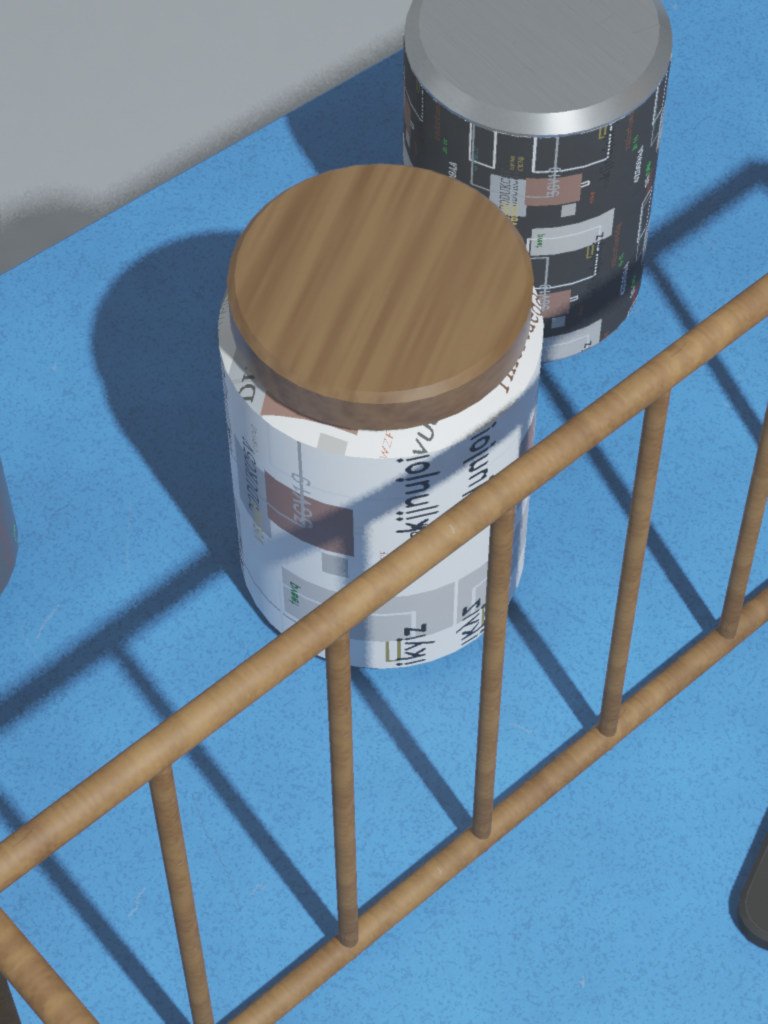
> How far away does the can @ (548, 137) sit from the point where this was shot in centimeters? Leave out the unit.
65.2
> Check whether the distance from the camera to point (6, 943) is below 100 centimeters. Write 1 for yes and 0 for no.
1
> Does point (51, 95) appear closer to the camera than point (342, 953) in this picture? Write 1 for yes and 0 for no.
0
